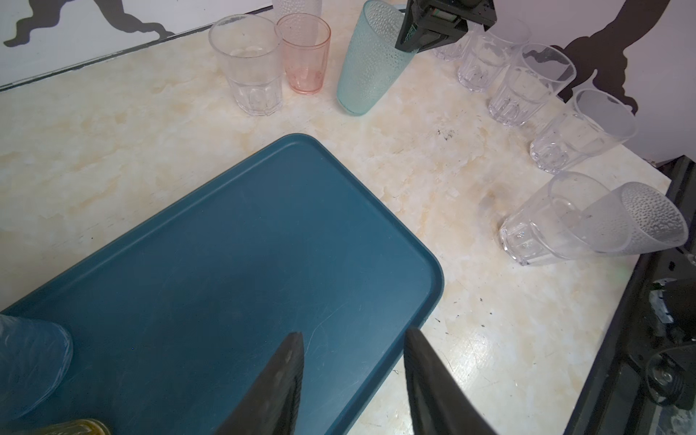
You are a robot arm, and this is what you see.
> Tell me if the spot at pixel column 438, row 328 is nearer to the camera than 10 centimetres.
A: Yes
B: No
B
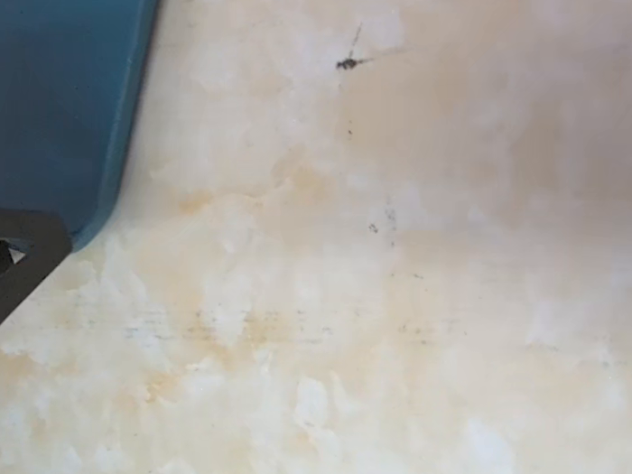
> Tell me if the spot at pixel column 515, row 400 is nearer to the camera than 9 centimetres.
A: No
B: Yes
A
